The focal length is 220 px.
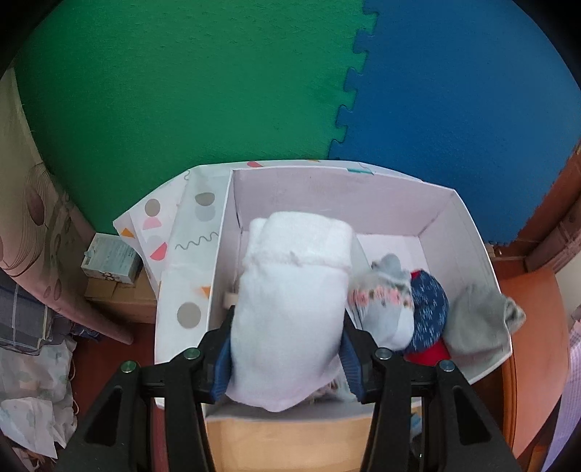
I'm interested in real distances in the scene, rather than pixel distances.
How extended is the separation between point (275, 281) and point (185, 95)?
36.7 cm

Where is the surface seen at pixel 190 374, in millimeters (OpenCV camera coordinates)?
(-35, 44, 65)

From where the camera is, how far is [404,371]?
0.06 metres

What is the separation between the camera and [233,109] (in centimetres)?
31.9

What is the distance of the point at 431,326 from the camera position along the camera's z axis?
0.18 m

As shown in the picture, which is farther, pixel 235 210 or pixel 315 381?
pixel 235 210

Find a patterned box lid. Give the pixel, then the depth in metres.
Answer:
(188, 247), 0.284 metres

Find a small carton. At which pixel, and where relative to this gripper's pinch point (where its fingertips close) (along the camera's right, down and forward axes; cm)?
[109,259], offset (-47.9, -0.9, 33.3)

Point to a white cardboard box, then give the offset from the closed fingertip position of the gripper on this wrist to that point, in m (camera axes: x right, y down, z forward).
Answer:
[457,232], offset (0.237, -0.059, 0.112)

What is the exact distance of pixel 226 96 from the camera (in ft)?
0.97

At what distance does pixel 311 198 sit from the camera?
264mm

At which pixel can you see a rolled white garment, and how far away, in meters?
(291,297), 0.086 meters

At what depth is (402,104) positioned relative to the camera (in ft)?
0.99

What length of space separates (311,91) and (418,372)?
388 millimetres

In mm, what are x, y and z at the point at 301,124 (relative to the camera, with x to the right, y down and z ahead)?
(26, -225, 356)

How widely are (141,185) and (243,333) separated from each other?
0.48 m

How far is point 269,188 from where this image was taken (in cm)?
24.8

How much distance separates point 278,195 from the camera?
259 millimetres

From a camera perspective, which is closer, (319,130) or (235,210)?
(235,210)

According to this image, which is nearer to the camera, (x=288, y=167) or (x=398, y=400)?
(x=398, y=400)

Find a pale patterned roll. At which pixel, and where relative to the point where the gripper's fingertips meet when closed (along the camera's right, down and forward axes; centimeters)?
(385,301), offset (8.3, 0.9, 4.1)

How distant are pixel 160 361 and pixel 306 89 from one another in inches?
17.44
